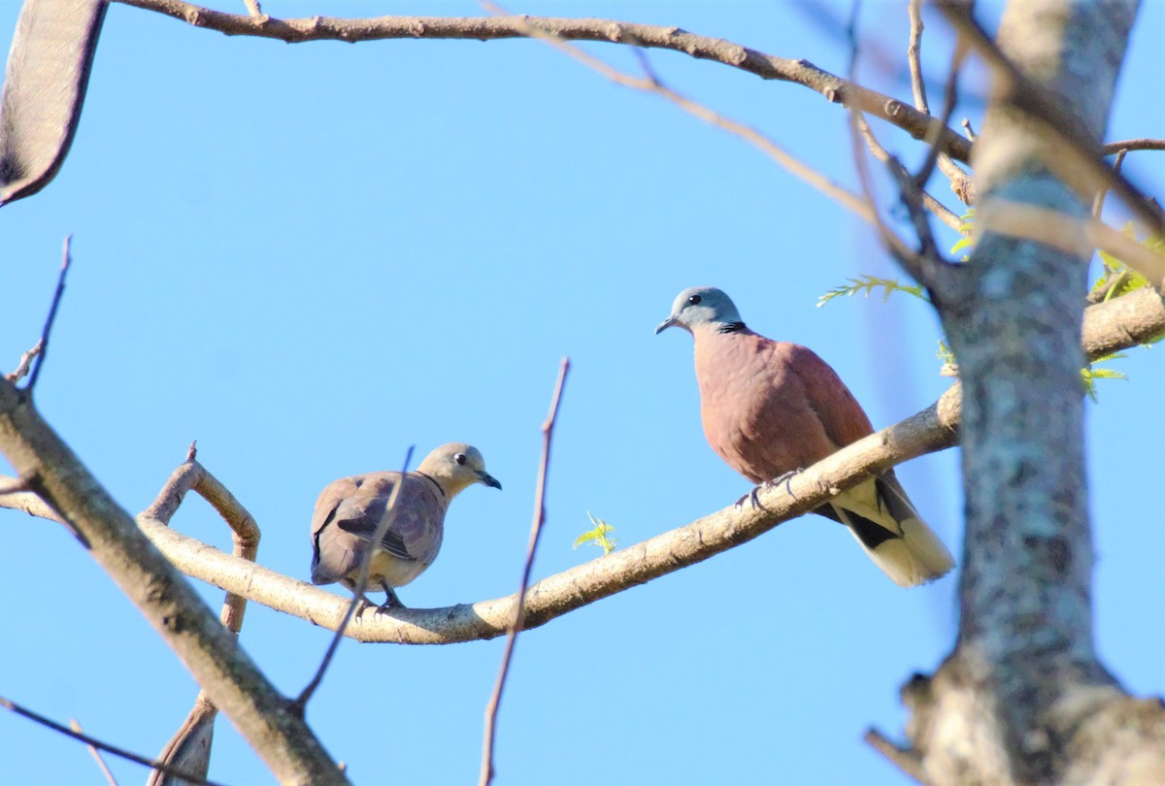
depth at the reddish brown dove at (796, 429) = 98.2 cm
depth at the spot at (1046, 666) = 49.2 cm
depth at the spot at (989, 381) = 51.0 cm
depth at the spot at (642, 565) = 79.0 cm
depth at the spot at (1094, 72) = 51.9 cm
